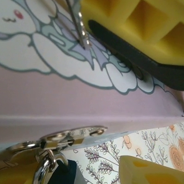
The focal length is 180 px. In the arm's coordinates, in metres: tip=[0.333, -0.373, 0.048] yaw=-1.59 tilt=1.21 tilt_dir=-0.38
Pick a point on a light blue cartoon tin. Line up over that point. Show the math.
Light blue cartoon tin: at (26, 93)
Spot straight below the gripper: (86, 163)
Gap right in the image ~ -0.055 m
Gap up in the image ~ -0.006 m (as if seen from straight overhead; perspective puts the point's pixel above the landing spot)
Image right, in the arm's axes = (cos(yaw), sin(yaw)) = (cos(-1.59), sin(-1.59)) = (-0.019, -1.000)
Image up, in the arm's axes = (-sin(yaw), cos(yaw)) = (1.000, -0.019)
Move = gap right * image right + gap up * image up = -0.055 * (-0.019, -1.000) + (-0.006) * (1.000, -0.019) = (-0.005, 0.055) m
Target = tip + move = (0.333, -0.373) + (-0.005, 0.055) = (0.328, -0.318) m
Distance to move = sqrt((-0.005)**2 + 0.055**2) = 0.055 m
Already lined up (within 0.02 m)? 0.055 >= 0.02, so no
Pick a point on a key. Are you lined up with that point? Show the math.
Key: at (77, 19)
Spot straight below the gripper: (86, 163)
Gap right in the image ~ -0.047 m
Gap up in the image ~ 0.020 m
Image right, in the arm's axes = (cos(yaw), sin(yaw)) = (cos(-1.59), sin(-1.59)) = (-0.019, -1.000)
Image up, in the arm's axes = (-sin(yaw), cos(yaw)) = (1.000, -0.019)
Move = gap right * image right + gap up * image up = -0.047 * (-0.019, -1.000) + 0.020 * (1.000, -0.019) = (0.021, 0.047) m
Target = tip + move = (0.333, -0.373) + (0.021, 0.047) = (0.354, -0.326) m
Distance to move = sqrt(0.021**2 + 0.047**2) = 0.051 m
Lined up (within 0.02 m)? 0.051 >= 0.02, so no
